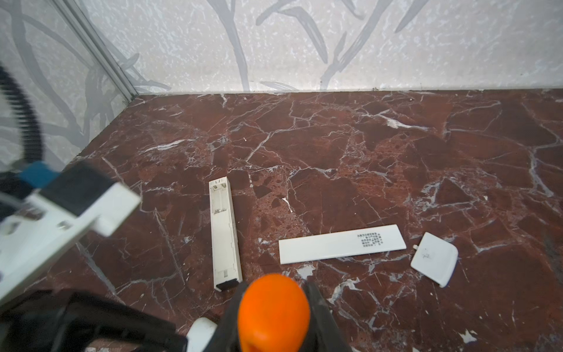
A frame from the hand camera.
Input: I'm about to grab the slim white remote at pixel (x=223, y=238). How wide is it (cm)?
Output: 3.5 cm
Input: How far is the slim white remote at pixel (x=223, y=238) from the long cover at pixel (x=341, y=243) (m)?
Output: 0.149 m
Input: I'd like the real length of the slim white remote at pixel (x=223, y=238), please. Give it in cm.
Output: 15.0 cm
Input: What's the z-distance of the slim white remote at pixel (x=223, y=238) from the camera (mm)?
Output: 257 mm
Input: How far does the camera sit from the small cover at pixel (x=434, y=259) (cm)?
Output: 22.2 cm
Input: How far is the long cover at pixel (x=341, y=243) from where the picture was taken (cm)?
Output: 24.8 cm
